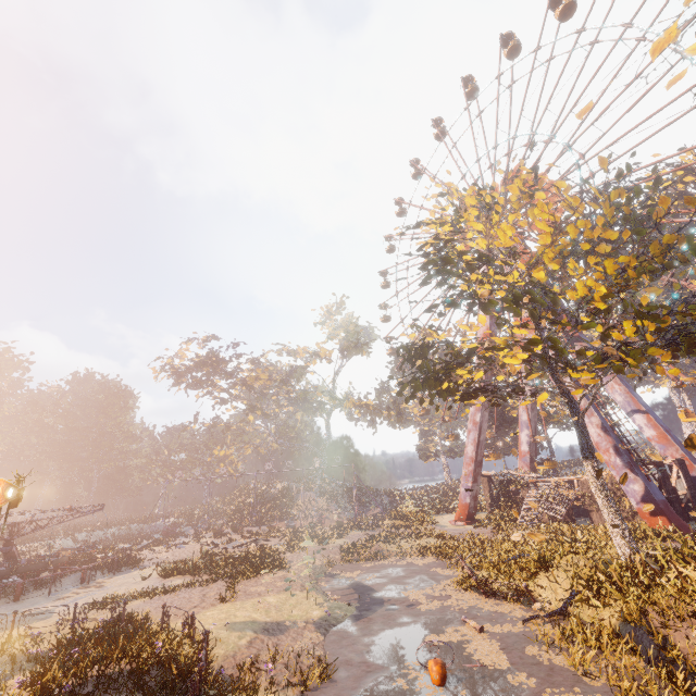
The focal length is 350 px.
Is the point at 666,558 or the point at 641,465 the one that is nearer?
the point at 666,558

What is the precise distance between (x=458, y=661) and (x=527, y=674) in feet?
5.85

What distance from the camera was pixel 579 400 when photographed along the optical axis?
15.2 m

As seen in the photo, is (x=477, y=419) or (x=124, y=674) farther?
(x=477, y=419)

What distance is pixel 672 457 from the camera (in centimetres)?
2473

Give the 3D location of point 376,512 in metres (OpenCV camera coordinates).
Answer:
(3.75, 21.45, 45.31)

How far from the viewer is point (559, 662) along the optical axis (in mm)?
9266

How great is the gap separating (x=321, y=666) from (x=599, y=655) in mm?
7085

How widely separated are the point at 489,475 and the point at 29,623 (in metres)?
32.6

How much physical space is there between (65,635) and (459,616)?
13.6m

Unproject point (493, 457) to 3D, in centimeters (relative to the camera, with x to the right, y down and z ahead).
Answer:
(1394, 1049, 3341)

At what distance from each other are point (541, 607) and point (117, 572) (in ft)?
80.5

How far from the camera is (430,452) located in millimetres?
72000

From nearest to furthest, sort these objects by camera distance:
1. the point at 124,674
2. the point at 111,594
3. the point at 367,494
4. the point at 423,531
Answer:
the point at 124,674 → the point at 111,594 → the point at 423,531 → the point at 367,494

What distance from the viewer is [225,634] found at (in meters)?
11.4

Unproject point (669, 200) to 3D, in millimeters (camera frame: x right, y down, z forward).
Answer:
(10042, -4605, 10875)

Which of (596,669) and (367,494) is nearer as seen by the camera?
(596,669)

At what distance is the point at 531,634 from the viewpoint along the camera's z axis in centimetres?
1092

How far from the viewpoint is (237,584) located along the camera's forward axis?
632 inches

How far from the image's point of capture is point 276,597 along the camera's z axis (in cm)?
1498

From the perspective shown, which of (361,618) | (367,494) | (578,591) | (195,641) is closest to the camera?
(195,641)

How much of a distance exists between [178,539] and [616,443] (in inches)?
1591

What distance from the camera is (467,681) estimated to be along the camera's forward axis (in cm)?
880
